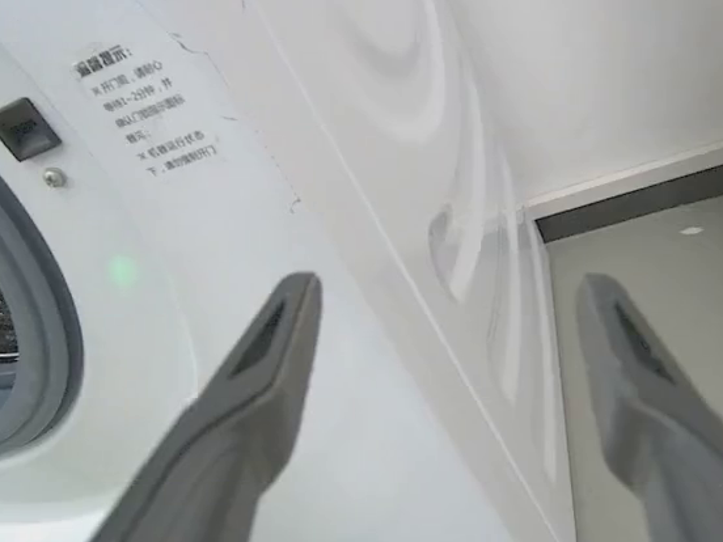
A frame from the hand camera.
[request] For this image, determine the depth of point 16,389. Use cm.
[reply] The depth is 37.9 cm.
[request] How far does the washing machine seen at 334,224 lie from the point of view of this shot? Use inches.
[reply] It's 10.5 in away.
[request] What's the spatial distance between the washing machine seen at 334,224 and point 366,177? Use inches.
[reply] Straight line: 2.1 in.
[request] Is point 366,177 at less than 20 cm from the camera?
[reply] no
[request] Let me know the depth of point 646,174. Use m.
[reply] About 0.749 m from the camera.
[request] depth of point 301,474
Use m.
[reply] Roughly 0.354 m from the viewpoint.
